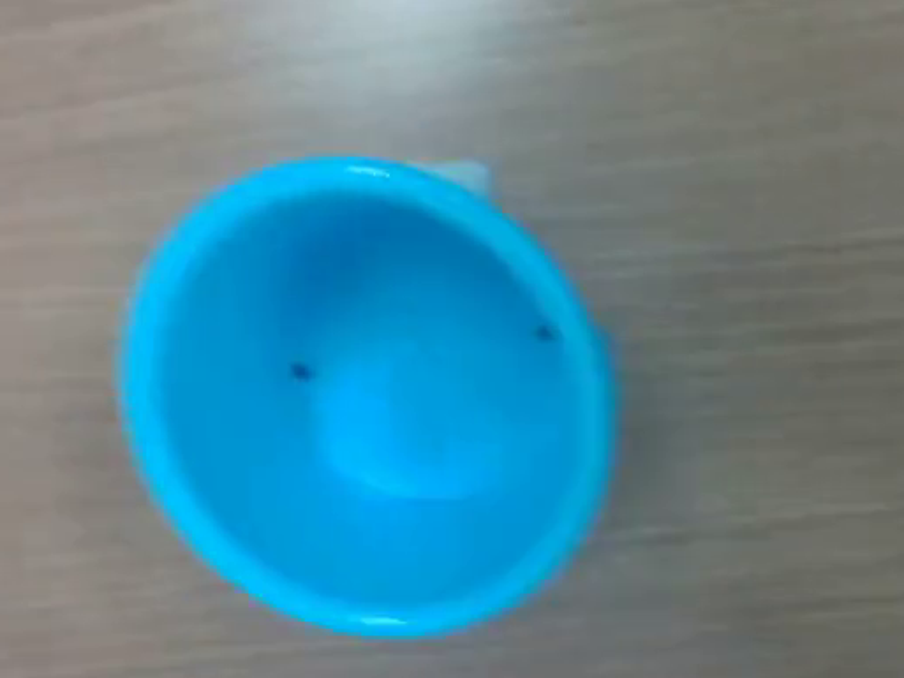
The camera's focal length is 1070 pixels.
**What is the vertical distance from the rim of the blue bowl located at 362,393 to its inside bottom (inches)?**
2.7

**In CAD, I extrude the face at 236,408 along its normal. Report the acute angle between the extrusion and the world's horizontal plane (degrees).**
4

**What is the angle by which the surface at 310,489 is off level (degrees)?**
89

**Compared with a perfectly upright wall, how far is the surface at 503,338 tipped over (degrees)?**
85

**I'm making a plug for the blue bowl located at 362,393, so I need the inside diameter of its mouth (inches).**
3.5

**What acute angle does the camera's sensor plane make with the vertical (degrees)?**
76

